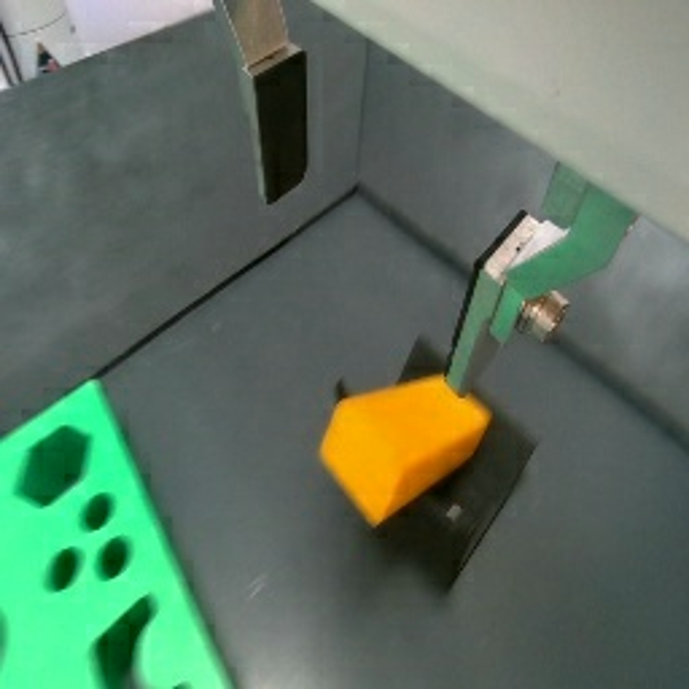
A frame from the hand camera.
Quick one: how much further out is the surface at column 187, row 313 than the surface at column 76, row 566? Answer in centimeters. ~16.8 cm
Compute the depth of the surface at column 660, row 636 in camera coordinates. Answer in centimeters. ~29.0 cm
Tell me the distance from the viewpoint to the surface at column 353, row 418. Answer in centimeters. ~24.4 cm
How much greater is the camera distance to the surface at column 410, row 227 than to the surface at column 359, row 566? Answer in centimeters. ~19.9 cm
Under 8.5 cm from the camera, the surface at column 612, row 184? Reply YES or NO. YES
